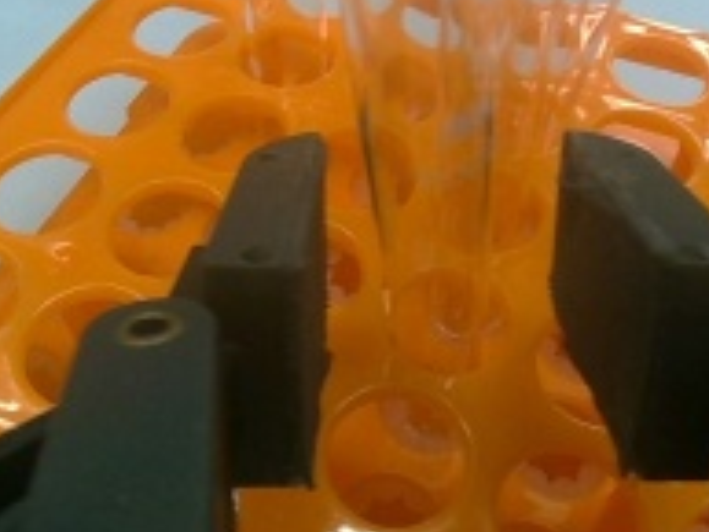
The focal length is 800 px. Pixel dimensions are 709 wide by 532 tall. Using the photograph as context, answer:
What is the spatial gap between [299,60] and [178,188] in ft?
0.124

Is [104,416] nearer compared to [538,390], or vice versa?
[104,416]

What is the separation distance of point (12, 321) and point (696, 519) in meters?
0.095

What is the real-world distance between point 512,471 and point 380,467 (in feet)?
0.056

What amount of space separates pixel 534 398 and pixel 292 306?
0.048 metres

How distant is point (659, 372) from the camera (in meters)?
0.075

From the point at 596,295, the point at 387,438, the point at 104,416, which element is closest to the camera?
the point at 104,416

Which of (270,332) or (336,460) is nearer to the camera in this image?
(270,332)

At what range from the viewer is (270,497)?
0.101m

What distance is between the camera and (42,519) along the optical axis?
2.11 inches

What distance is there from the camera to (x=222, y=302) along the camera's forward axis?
76mm

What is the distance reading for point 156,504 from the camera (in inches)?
2.14

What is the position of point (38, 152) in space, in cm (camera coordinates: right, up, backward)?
(-5.3, 1.9, -13.5)

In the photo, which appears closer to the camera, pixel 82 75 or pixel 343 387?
pixel 343 387

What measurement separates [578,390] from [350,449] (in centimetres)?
3.3

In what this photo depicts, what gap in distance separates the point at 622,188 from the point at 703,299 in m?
0.017

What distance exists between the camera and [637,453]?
3.07 inches

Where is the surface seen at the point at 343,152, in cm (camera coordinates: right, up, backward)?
(-0.2, 2.0, -13.7)

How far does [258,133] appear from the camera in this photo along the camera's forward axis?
5.58 inches

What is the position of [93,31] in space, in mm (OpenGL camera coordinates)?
(-50, 46, -153)

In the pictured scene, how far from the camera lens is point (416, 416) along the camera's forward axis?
10.9 centimetres

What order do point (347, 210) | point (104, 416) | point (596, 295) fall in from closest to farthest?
point (104, 416), point (596, 295), point (347, 210)

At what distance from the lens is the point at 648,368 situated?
0.245 ft
